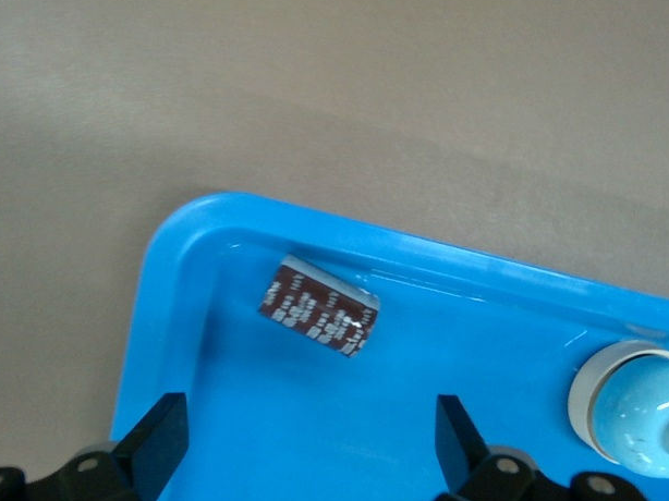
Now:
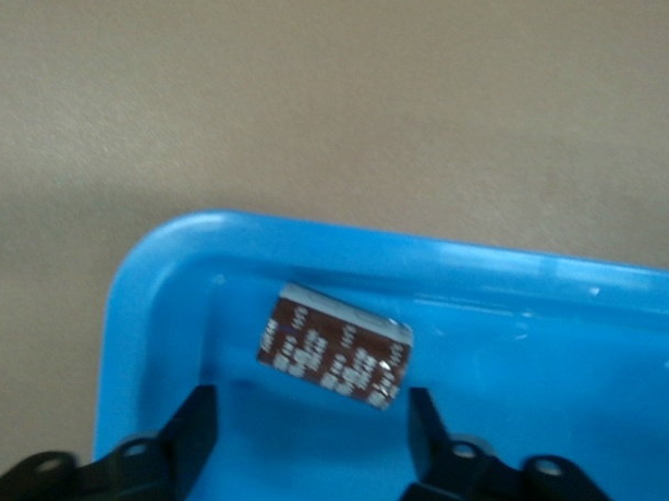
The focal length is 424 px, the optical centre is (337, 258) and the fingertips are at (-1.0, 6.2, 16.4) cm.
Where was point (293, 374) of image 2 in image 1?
[286, 324]
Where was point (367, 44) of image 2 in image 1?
[368, 68]
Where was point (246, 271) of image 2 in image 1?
[256, 242]
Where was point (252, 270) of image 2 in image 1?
[260, 241]
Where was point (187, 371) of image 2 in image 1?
[200, 316]
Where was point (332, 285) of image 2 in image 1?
[323, 260]
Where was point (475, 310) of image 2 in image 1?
[429, 289]
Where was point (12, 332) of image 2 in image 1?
[45, 271]
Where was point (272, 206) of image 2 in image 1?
[277, 190]
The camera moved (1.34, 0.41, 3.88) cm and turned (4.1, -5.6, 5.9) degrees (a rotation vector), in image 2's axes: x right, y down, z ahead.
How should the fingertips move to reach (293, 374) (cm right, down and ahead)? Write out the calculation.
Match in image 1: (286, 324)
Lens distortion: small
With the camera's turn undone = (286, 324) rotated by (-4.1, 5.6, -5.9) degrees = (336, 358)
Parallax in x = 336 - 293 = 43 px
Pixels from centre = 336 - 337 = -1 px
Depth = (focal length × move right - pixels from centre × move ahead) / parallax = (424 × 1.34 - (-1) × 3.88) / 43 = (568.16 - (-3.88)) / 43 = 572.04 / 43 = 13.3 cm
Right of the camera = (x - centre x) × depth / focal length = (293 - 337) × 13.3 / 424 = -1.4 cm
Down from the camera = (y - centre y) × depth / focal length = (374 - 258) × 13.3 / 424 = 3.6 cm
From the fingertips = (right, down, depth) - fingertips = (-1.4, 3.6, 13.3) - (-1.0, 6.2, 16.4) = (-0.4, -2.6, -3.1) cm
Is that point where the fingertips would close? no
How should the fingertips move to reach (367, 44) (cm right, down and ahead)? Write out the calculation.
Match in image 1: (368, 68)
Lens distortion: small
With the camera's turn undone = (368, 68) rotated by (-4.1, 5.6, -5.9) degrees = (391, 97)
Parallax in y = 97 - 44 = 53 px
Pixels from centre = 97 - 258 = -161 px
Depth = (focal length × move down - pixels from centre × move ahead) / parallax = (424 × 0.41 - (-161) × 3.88) / 53 = (173.84 - (-624.68)) / 53 = 798.52 / 53 = 15.1 cm
Right of the camera = (x - centre x) × depth / focal length = (367 - 337) × 15.1 / 424 = 1.1 cm
Down from the camera = (y - centre y) × depth / focal length = (44 - 258) × 15.1 / 424 = -7.6 cm
From the fingertips = (right, down, depth) - fingertips = (1.1, -7.6, 15.1) - (-1.0, 6.2, 16.4) = (2.1, -13.8, -1.3) cm
Is that point where the fingertips would close? no
